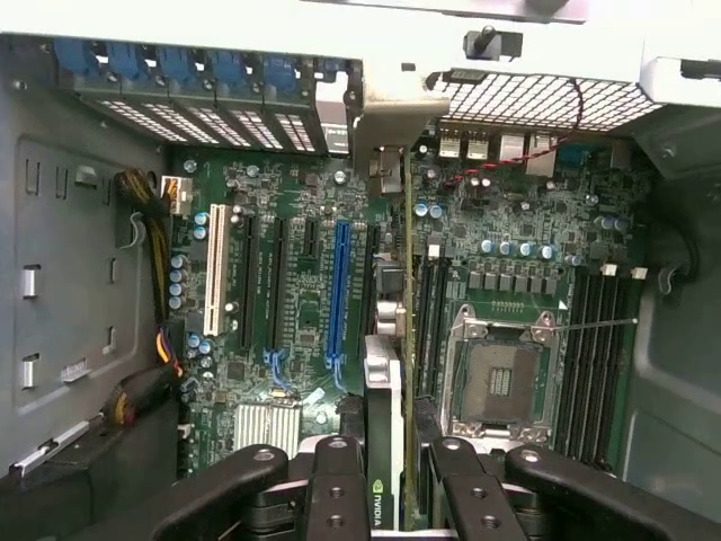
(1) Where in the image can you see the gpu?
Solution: <383, 395>
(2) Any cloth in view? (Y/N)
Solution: N.
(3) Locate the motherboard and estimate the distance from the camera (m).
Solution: <294, 327>, 0.30 m
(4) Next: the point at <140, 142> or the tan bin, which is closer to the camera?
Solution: Not in frame.
